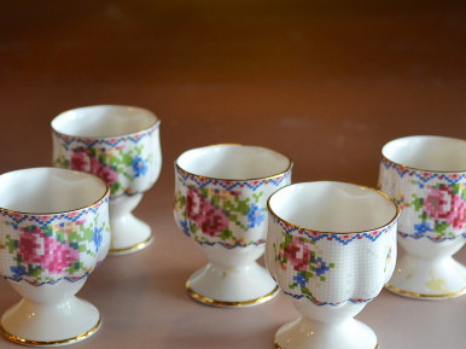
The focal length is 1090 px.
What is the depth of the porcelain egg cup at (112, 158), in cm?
54.8
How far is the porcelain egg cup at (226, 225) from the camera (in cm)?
49.6
